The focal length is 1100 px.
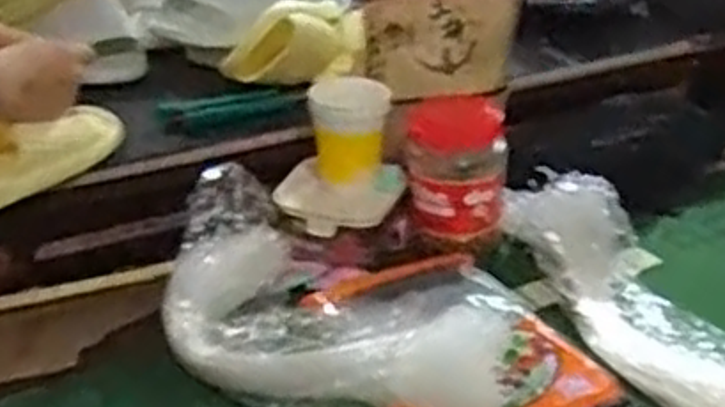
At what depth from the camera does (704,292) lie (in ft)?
3.078

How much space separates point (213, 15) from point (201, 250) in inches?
14.64

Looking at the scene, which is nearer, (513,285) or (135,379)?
(135,379)

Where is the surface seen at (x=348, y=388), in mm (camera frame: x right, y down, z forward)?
(-9, 137, 820)

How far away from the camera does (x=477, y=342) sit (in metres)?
0.799

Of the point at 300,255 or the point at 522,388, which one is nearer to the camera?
the point at 522,388

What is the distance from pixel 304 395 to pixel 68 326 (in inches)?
9.44

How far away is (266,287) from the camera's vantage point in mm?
978

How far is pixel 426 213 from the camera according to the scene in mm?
1010

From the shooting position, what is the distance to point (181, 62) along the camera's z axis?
3.882ft

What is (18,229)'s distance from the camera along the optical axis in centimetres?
96.4

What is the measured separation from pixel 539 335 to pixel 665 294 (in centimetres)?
13.1

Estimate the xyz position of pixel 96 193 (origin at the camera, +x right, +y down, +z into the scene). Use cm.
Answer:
(-23.0, -0.9, 98.8)

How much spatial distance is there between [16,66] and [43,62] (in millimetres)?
23

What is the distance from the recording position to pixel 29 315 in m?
0.984

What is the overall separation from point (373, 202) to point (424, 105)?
104 mm

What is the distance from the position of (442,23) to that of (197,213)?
29.9 centimetres

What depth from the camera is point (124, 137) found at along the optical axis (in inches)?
39.30

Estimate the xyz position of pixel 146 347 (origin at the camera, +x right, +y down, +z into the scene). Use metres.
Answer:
(-0.172, 0.116, 0.909)

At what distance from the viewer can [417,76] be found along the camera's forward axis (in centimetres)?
107.5
